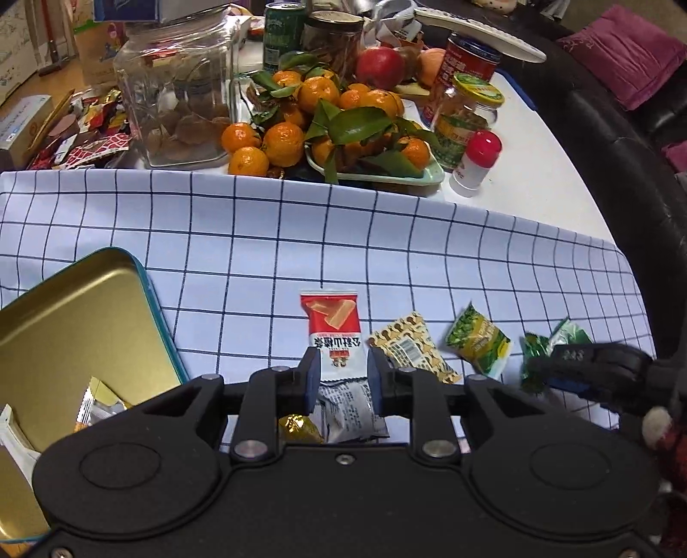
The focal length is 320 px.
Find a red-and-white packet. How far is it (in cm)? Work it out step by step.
Pixel: (332, 310)
Edges: (309, 337), (360, 331)
Size in pixels = sqrt((360 - 309)^2 + (337 - 331)^2) = 51 px
Physical size ≈ 4.2 cm
Distance from the camera = focal length * physical size / size in pixels = 320 * 4.2 / 51 = 26.4 cm
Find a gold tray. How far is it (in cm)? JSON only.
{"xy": [94, 320], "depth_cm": 22.1}
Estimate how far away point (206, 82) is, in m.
0.240
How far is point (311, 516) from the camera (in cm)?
4.3
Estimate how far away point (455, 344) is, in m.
0.254
